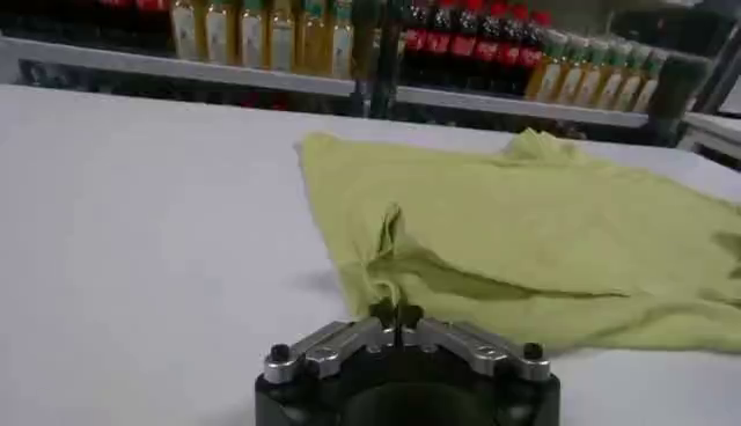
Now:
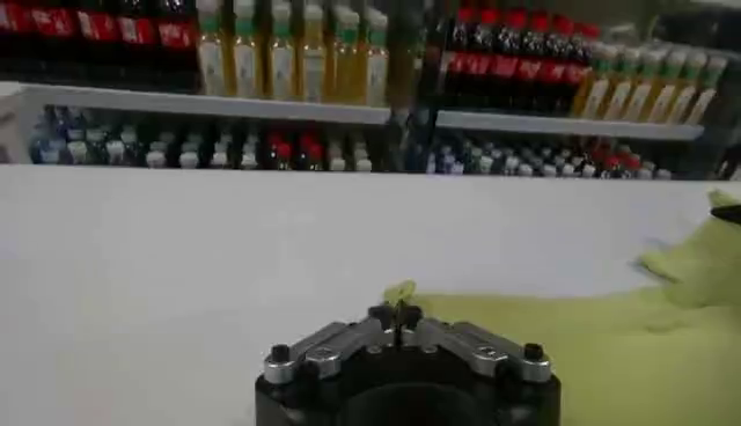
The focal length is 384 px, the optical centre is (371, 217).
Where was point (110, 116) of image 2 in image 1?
[86, 77]
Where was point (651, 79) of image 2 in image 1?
[600, 67]
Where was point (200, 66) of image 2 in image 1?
[173, 30]
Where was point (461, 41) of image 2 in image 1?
[421, 20]
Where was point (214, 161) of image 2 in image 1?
hidden
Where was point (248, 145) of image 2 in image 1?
hidden
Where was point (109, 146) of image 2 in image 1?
hidden
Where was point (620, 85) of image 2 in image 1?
[571, 71]
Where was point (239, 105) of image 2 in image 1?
[210, 70]
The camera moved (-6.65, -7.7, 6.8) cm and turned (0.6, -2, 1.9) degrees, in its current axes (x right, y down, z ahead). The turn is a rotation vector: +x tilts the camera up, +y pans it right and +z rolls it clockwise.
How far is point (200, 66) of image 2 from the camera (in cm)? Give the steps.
Match in image 1: (173, 30)
Lens distortion: small
Corrected for the turn = (173, 30) rotated by (-0.6, 2, -1.9) degrees = (185, 44)
Shift in y = 44 − 66 = -22 px
Pixels from centre = 44 − 217 = -173 px
Depth = (focal length × move down − pixels from centre × move ahead) ÷ shift = (384 × (-7.7) − (-173) × 6.8) ÷ (-22) = (-2956.8 − (-1176.4)) ÷ (-22) = -1780.4 ÷ (-22) = 80.9 cm
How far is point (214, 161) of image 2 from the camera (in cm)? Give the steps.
Match in image 1: hidden, so can't triangulate
Estimated depth ≈ 92.1 cm
